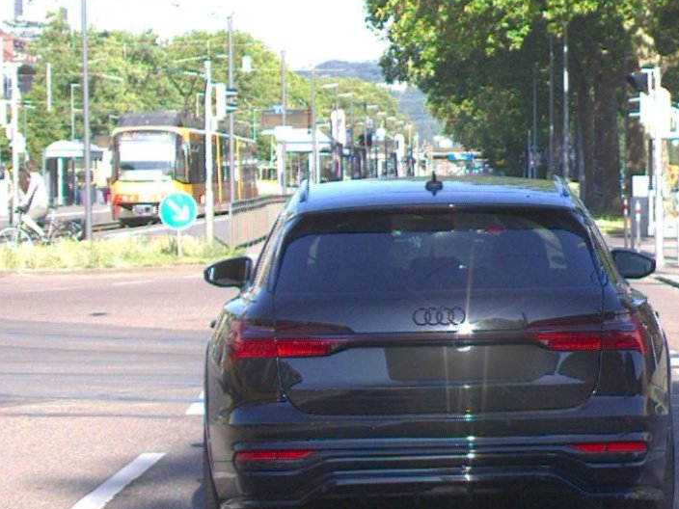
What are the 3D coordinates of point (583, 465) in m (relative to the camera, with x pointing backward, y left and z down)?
(-12.12, -0.90, 0.77)

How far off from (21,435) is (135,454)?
4.66 feet

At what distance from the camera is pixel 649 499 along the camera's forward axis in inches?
476

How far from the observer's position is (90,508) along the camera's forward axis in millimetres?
14556

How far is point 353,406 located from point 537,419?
0.67m

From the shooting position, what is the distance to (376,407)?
39.7 ft

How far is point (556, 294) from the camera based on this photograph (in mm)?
12042

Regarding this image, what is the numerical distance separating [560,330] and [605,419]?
388 millimetres

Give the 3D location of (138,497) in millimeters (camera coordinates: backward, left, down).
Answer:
(-15043, 904, 1093)

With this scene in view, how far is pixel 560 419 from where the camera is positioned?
12127mm

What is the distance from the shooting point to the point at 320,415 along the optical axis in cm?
1212

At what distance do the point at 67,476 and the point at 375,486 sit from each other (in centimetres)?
411

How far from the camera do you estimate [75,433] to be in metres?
18.4

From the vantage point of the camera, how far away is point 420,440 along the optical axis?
39.5ft

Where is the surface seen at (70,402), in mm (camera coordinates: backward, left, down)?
(-21030, 1692, 926)

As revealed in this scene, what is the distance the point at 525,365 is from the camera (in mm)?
12100

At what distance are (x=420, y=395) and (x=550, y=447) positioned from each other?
20.2 inches
